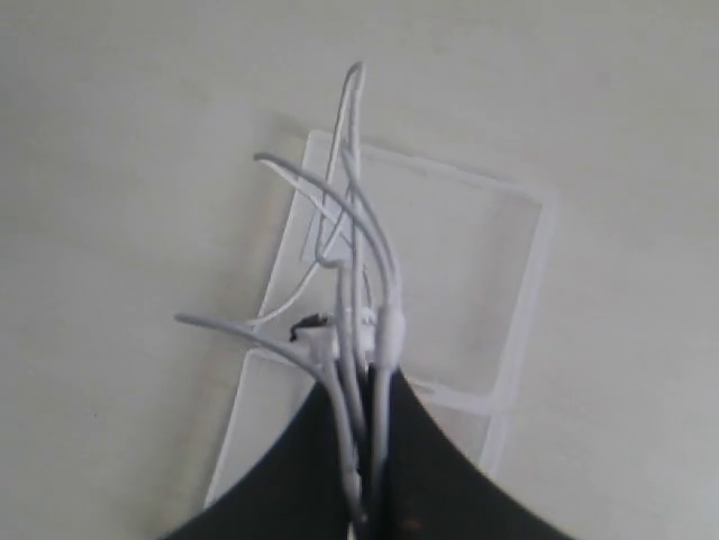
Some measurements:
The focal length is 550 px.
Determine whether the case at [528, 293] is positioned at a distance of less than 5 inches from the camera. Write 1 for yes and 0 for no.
0
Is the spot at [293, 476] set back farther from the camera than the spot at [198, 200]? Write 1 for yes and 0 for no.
0
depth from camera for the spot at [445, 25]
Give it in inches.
About 10.2 inches.
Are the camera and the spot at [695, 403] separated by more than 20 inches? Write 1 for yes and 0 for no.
0
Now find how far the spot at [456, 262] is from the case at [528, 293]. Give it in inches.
About 1.4 inches.
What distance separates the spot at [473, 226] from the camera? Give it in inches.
About 9.9 inches.
